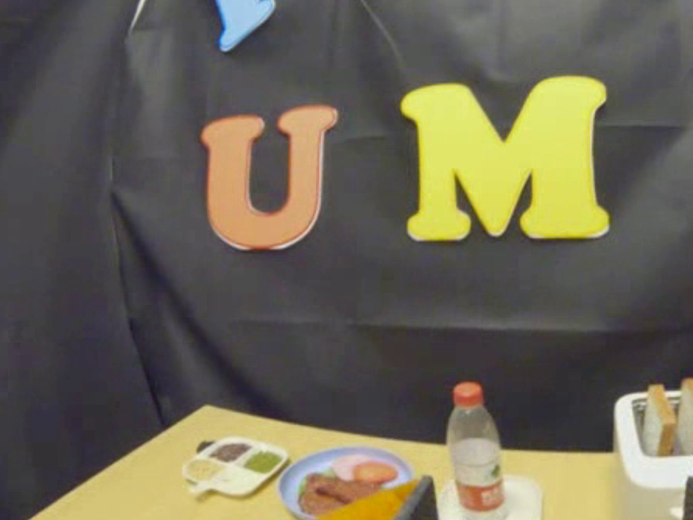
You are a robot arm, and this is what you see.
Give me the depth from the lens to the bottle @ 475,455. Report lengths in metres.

0.511 m

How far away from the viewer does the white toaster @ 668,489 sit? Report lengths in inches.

13.3 in

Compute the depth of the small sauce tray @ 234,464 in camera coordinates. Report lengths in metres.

0.741 m

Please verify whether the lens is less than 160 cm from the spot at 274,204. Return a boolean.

true

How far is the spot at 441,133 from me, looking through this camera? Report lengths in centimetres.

83.9 cm

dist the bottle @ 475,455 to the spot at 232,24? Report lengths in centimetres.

110.6 cm

